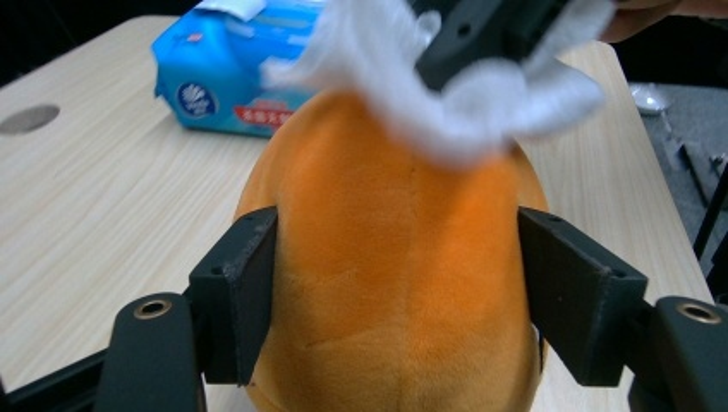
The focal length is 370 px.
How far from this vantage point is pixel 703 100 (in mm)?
1385

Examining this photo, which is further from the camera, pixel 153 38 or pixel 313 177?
pixel 153 38

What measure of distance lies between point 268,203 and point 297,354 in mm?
37

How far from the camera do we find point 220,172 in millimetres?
269

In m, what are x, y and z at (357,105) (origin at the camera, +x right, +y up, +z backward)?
(-0.001, 0.022, -0.081)

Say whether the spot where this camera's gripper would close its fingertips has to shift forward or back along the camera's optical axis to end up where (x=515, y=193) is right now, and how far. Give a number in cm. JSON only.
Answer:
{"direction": "back", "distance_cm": 2.5}

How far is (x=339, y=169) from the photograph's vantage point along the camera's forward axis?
0.261 ft

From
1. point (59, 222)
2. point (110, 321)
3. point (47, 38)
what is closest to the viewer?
point (110, 321)

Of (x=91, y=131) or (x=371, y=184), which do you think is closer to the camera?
(x=371, y=184)

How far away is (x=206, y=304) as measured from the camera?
65 mm

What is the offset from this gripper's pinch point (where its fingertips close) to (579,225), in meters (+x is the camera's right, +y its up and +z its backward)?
(0.118, -0.004, -0.106)

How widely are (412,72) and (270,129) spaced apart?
220mm

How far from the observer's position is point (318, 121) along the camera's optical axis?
0.086 meters

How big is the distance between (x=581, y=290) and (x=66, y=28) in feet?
5.198

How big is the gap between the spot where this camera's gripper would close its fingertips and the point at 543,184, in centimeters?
17.1

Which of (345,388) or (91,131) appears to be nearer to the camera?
(345,388)

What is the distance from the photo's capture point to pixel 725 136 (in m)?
1.246

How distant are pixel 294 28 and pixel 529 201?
227 mm

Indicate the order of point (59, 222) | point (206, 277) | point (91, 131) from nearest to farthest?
point (206, 277) < point (59, 222) < point (91, 131)

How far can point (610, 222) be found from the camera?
0.720ft

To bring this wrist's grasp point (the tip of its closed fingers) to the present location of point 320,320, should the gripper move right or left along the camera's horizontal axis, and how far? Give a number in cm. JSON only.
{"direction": "left", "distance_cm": 1.9}

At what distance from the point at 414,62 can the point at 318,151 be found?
0.092ft

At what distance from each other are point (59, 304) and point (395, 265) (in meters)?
0.217

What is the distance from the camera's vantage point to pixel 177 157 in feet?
0.936

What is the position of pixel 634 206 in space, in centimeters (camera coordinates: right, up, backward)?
(16.6, 0.0, -22.7)

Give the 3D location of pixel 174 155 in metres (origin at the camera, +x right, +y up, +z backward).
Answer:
(-0.147, 0.040, -0.288)

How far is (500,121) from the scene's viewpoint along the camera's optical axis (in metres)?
0.080
